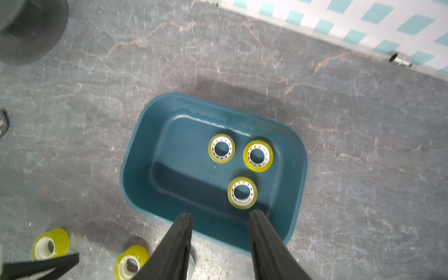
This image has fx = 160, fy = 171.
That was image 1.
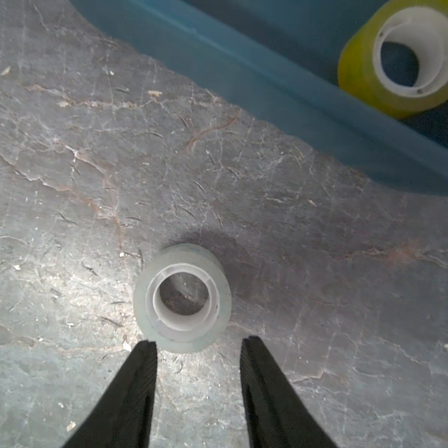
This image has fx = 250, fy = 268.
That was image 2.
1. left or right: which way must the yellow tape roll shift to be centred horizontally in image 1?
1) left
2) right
2)
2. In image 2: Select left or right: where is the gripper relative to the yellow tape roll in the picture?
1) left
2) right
1)
